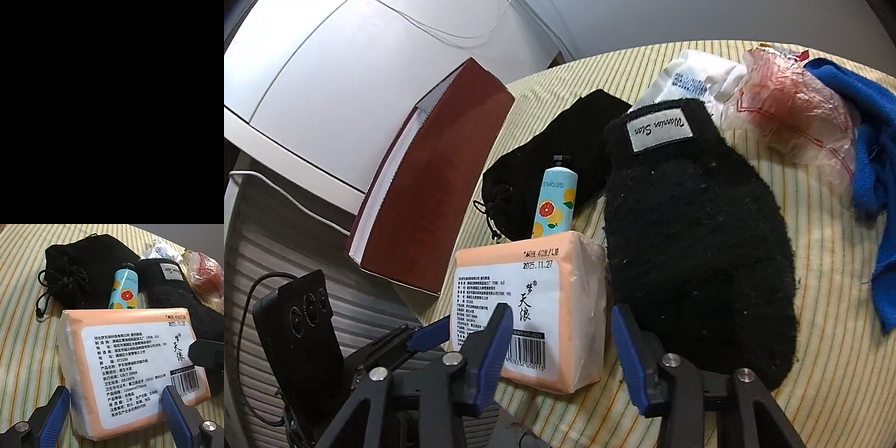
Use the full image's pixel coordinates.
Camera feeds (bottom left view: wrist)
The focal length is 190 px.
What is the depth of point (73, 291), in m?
0.151
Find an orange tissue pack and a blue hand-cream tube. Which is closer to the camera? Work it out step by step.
Orange tissue pack: pixel (132, 369), depth ≈ 11.6 cm
Blue hand-cream tube: pixel (125, 287), depth ≈ 17.5 cm
Depths: 11.6 < 17.5
Closer to the camera: orange tissue pack
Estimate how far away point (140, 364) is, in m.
0.120
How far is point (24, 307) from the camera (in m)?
0.161
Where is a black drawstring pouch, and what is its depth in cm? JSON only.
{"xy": [77, 274], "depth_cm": 15.5}
